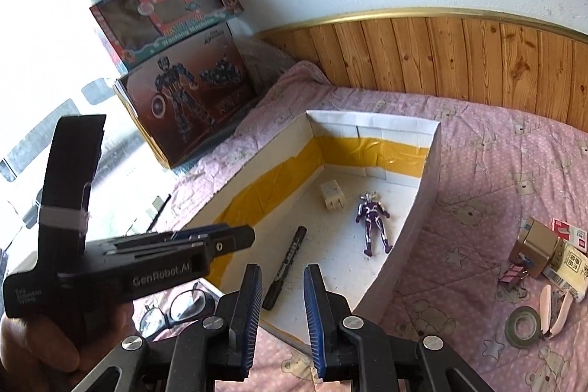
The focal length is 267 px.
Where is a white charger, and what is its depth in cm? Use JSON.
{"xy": [330, 195], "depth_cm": 40.8}
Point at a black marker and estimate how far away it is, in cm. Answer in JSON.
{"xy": [285, 269], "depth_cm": 34.7}
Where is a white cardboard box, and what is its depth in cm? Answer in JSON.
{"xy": [372, 121], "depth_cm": 35.3}
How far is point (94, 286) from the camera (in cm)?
9.5
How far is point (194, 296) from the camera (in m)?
0.37
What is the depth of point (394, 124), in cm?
33.0
